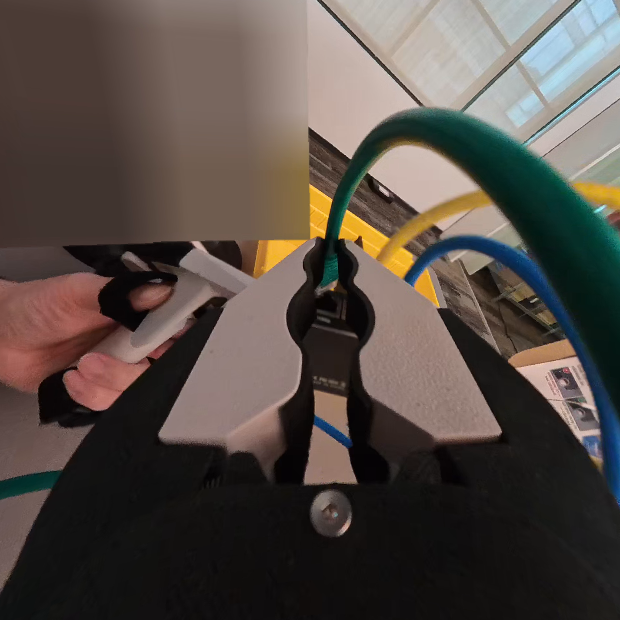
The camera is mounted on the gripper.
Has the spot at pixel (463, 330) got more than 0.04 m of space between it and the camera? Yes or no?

Yes.

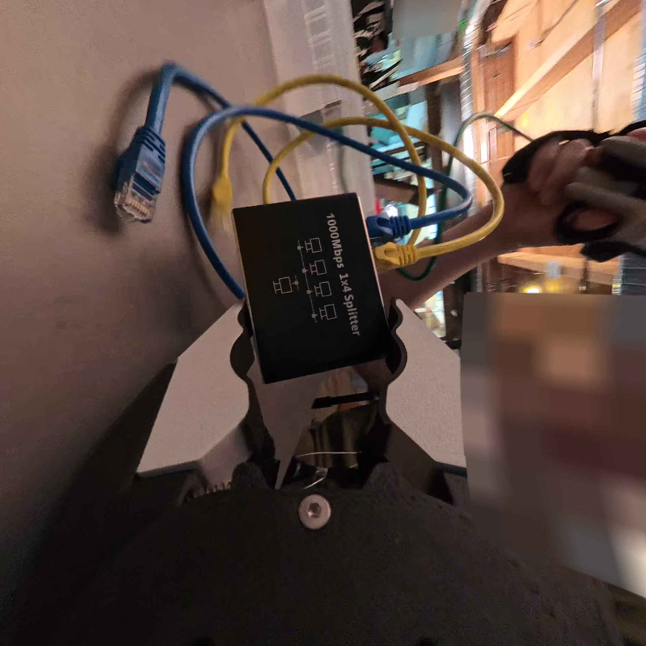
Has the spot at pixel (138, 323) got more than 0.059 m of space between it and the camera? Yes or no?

Yes.

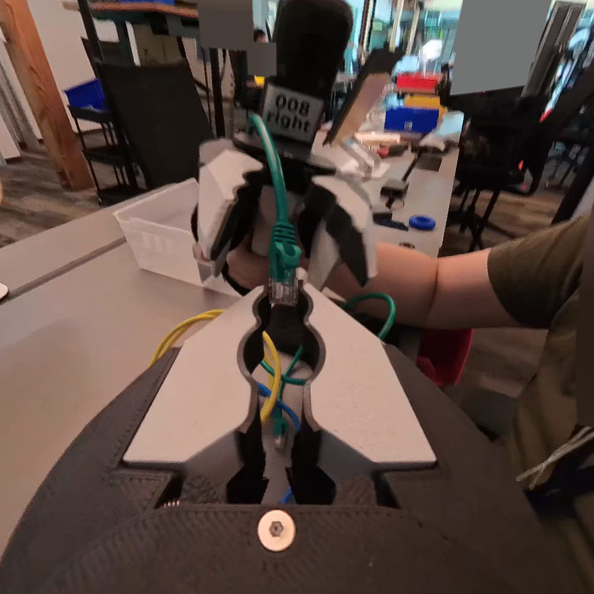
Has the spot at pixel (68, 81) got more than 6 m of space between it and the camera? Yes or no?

No.

